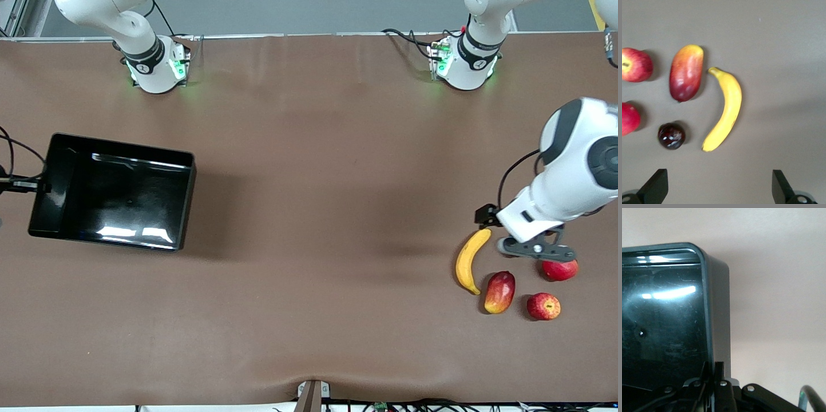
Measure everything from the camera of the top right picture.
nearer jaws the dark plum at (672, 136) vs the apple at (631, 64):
dark plum
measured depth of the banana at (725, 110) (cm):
38.0
